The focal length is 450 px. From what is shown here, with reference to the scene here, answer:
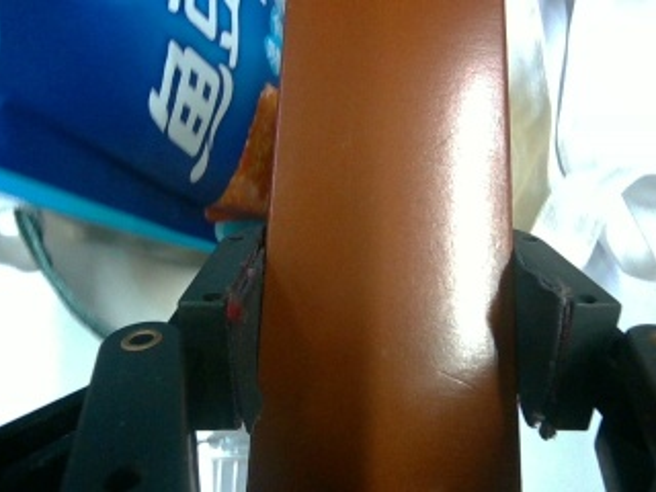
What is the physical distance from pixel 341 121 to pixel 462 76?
2.9 centimetres

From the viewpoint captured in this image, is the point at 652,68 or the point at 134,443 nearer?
the point at 134,443

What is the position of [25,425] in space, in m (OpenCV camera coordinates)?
(-0.043, 0.025, 0.063)

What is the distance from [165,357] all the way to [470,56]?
88mm

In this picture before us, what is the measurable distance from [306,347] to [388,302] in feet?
0.062

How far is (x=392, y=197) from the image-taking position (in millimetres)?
94

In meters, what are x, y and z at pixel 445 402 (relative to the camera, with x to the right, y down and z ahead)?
(0.023, 0.030, 0.085)

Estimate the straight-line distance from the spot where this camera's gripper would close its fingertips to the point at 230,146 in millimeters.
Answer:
93

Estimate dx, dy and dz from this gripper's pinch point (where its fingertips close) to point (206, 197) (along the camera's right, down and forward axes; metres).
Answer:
(-0.060, -0.027, 0.063)

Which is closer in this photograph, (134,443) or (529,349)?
(134,443)

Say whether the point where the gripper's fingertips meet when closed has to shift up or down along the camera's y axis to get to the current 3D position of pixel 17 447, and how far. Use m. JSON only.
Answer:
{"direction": "down", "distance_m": 0.020}

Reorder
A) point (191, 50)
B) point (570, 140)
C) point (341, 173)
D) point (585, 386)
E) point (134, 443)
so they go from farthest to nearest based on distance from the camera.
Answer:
point (570, 140) > point (191, 50) > point (341, 173) > point (585, 386) > point (134, 443)

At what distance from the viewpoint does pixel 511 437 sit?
0.274 feet

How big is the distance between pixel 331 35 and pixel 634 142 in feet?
0.834

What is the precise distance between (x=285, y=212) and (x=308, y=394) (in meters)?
0.038

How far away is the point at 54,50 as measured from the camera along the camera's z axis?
10.4cm

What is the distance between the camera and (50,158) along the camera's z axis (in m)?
0.105

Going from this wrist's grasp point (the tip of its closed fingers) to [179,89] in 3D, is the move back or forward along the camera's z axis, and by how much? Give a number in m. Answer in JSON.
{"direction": "forward", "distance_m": 0.030}

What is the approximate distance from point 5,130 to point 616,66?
0.331 metres

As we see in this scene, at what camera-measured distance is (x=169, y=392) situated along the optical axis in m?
0.059

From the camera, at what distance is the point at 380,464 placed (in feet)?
0.274

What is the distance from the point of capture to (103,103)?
0.384 feet

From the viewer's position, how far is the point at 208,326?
0.237 feet

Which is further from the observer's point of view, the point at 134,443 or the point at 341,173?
the point at 341,173

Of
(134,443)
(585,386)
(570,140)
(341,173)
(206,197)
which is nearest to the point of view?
(134,443)

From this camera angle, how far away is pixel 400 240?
92 mm

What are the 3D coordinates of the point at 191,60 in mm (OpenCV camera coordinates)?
(-45, -62, 148)
